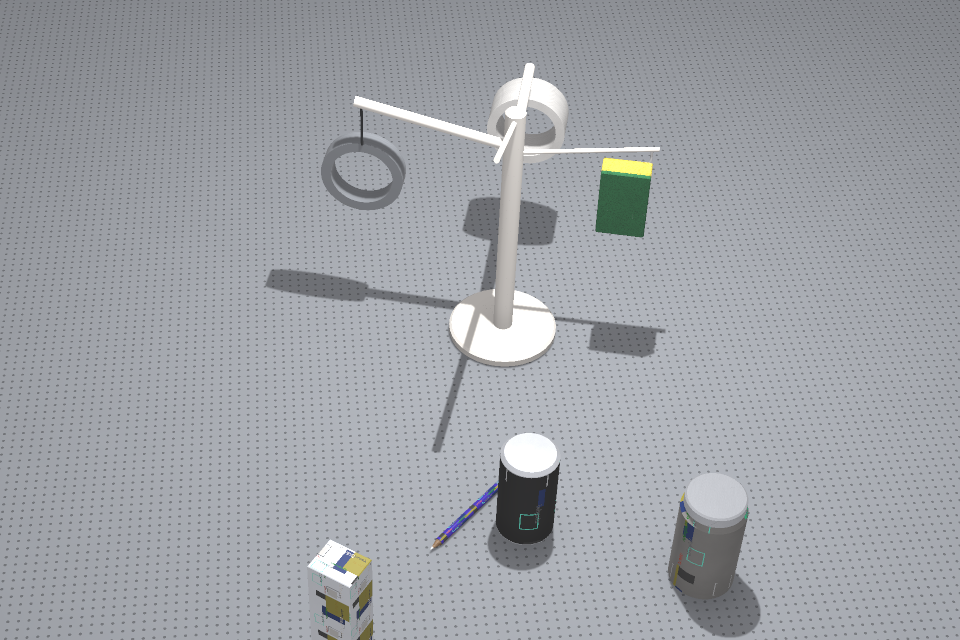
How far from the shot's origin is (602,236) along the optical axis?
2211 millimetres

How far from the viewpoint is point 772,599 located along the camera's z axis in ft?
5.78

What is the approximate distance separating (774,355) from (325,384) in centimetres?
57.4

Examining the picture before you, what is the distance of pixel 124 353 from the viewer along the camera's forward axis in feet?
6.59

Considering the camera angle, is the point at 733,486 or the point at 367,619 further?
the point at 733,486

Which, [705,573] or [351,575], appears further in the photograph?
[705,573]

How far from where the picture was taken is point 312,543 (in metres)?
1.80

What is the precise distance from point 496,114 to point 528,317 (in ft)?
0.87

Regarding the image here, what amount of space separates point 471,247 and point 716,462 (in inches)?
19.06

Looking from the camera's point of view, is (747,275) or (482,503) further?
(747,275)

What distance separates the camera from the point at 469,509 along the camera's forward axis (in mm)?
1829

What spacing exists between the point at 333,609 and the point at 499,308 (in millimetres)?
577

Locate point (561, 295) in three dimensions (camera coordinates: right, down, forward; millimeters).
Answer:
(108, -32, 2118)

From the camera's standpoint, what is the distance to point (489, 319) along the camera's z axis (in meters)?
2.06

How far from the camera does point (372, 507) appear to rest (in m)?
1.84

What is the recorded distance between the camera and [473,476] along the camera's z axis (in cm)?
187.8

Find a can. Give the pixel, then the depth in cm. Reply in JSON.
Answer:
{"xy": [527, 488], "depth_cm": 173.5}

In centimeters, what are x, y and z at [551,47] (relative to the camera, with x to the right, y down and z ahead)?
(11.4, -43.5, 255.3)
